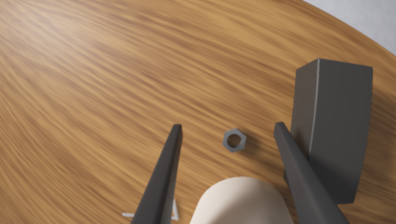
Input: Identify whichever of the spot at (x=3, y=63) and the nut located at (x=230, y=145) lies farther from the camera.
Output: the spot at (x=3, y=63)
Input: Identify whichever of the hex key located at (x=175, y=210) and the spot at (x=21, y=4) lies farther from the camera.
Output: the spot at (x=21, y=4)
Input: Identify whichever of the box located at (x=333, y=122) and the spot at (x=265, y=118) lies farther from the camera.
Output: the spot at (x=265, y=118)
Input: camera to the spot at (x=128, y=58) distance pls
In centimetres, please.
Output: 21.2 centimetres
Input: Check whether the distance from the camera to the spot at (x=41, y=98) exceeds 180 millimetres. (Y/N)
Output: Y
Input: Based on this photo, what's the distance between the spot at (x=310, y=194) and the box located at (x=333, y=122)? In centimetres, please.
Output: 5.7 centimetres
